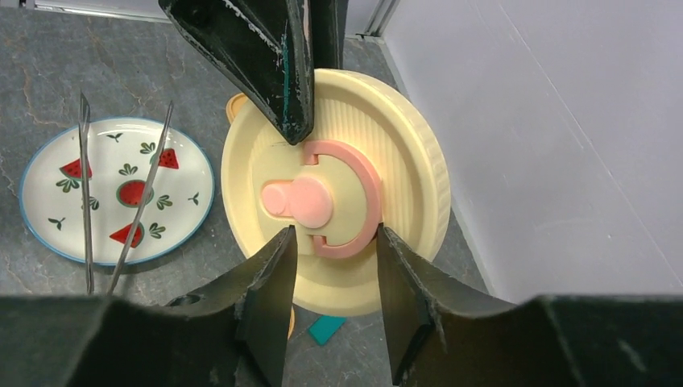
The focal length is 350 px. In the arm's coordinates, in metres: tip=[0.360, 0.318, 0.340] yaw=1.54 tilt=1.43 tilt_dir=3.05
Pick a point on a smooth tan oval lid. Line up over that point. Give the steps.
Smooth tan oval lid: at (362, 176)
Going straight down, the gripper lands at: (326, 243)
Error right in the image ~ 0.003 m
Error up in the image ~ 0.019 m
Image right, in the arm's axes = (cos(yaw), sin(yaw)) = (cos(1.54), sin(1.54)) = (0.031, 1.000)
Image up, in the arm's axes = (-sin(yaw), cos(yaw)) = (-1.000, 0.031)
Move = error right * image right + error up * image up = 0.003 * (0.031, 1.000) + 0.019 * (-1.000, 0.031) = (-0.019, 0.004) m
New position = tip + move = (0.360, 0.318) + (-0.019, 0.004) = (0.341, 0.322) m
Distance to move = sqrt((-0.019)**2 + 0.004**2) = 0.019 m
Lined up to begin with (within 0.02 m)? 0.019 < 0.02, so yes
